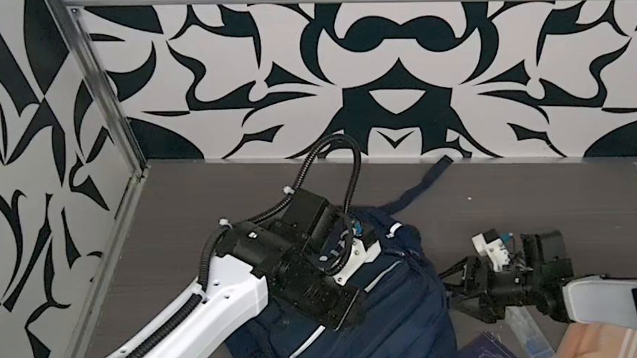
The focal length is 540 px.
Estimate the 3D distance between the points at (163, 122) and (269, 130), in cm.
23.1
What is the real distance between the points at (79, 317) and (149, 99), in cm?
46.8
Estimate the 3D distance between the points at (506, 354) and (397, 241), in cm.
27.8
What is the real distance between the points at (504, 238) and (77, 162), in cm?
82.5
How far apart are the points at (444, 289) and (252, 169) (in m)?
0.587
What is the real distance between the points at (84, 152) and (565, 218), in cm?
98.9
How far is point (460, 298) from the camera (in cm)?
97.3
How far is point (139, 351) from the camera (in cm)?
45.5
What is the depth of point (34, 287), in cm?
91.5
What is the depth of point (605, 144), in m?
1.257
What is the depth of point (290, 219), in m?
0.643
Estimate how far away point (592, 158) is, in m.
1.282
